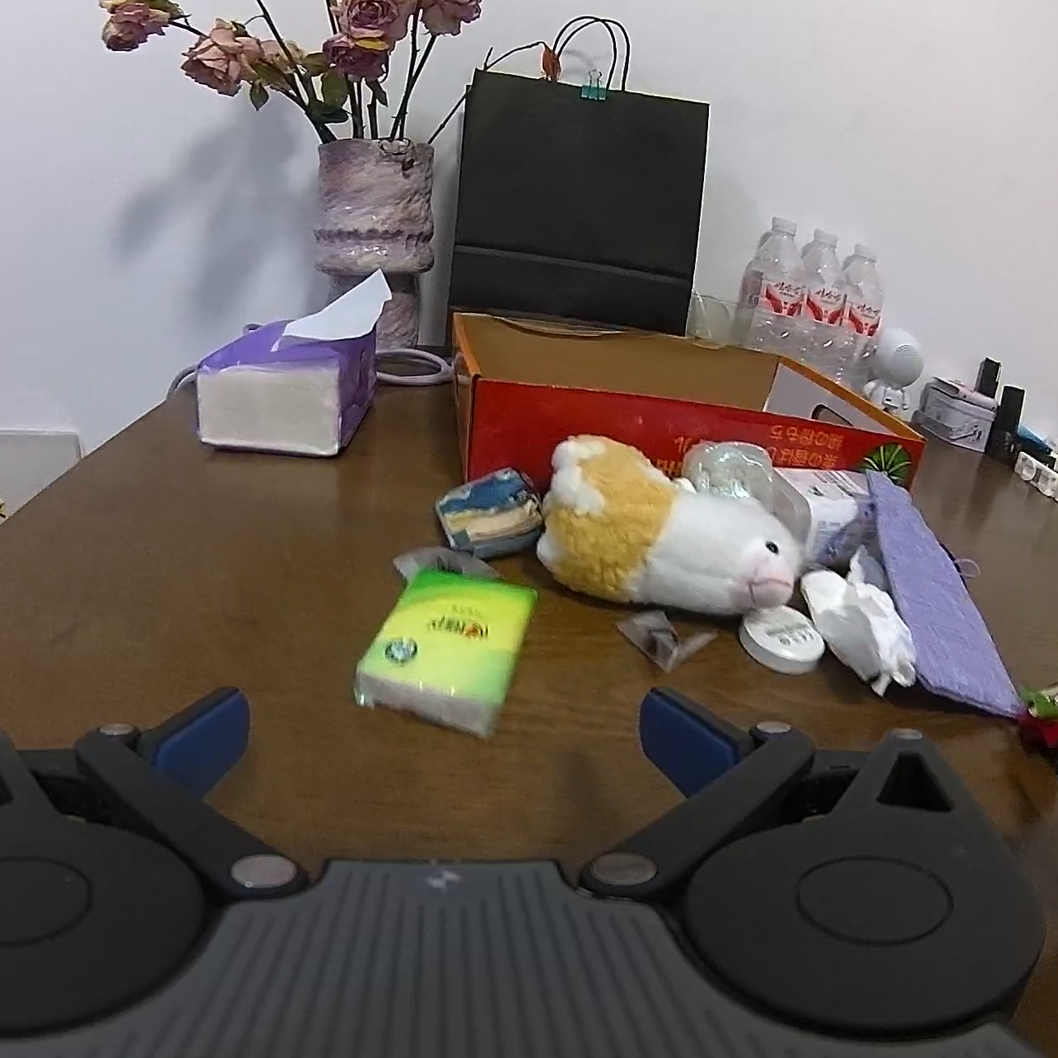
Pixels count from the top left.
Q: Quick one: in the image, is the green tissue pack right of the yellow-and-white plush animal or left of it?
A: Left.
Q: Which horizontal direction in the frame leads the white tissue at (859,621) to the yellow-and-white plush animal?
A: Left.
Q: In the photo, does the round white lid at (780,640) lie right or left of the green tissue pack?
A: Right.
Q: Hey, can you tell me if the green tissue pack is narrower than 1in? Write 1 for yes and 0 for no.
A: 0
